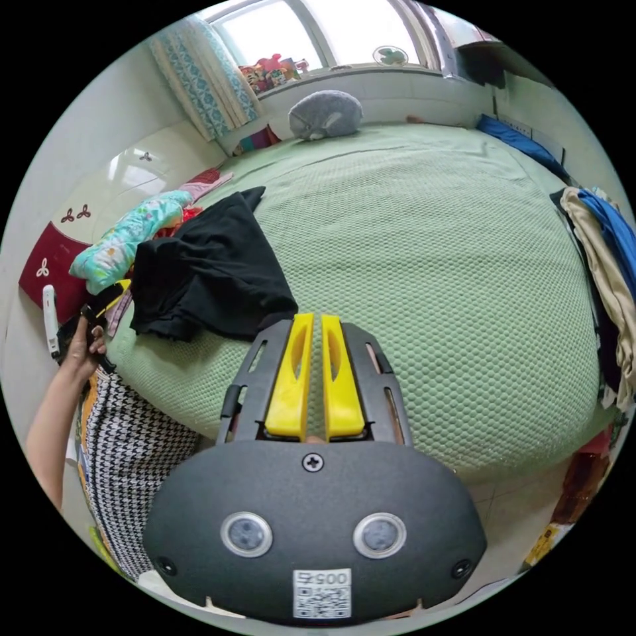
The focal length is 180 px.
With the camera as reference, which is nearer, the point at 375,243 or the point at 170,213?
the point at 375,243

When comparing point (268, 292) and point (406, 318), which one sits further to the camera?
point (268, 292)

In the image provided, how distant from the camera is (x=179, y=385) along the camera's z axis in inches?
9.33

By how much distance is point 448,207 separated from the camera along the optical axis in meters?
0.215

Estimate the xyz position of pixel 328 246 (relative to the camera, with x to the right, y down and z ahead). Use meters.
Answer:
(0.013, -0.105, 0.247)

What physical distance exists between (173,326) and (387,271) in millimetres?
304

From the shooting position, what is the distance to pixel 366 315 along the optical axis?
0.185 m

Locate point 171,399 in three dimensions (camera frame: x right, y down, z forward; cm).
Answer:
(-25.4, 13.3, 23.9)

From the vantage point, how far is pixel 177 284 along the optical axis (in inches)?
10.53

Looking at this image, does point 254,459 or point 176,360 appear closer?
point 254,459

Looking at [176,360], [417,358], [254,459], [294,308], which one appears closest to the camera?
[254,459]

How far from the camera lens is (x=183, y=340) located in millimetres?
263

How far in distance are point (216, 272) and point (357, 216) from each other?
0.235 metres

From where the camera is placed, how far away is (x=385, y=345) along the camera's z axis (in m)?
0.164

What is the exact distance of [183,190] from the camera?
0.684 m

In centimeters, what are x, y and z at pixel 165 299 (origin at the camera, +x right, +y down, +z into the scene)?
(-27.8, -3.9, 26.5)

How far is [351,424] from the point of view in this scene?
61mm

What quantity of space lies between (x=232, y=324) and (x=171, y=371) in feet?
0.541

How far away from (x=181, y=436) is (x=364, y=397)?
0.835 metres

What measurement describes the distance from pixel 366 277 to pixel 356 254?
0.040 m

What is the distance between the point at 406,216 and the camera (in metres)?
0.232

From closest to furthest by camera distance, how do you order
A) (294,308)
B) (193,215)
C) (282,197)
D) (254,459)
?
(254,459) → (294,308) → (282,197) → (193,215)

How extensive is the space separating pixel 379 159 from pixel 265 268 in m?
0.423
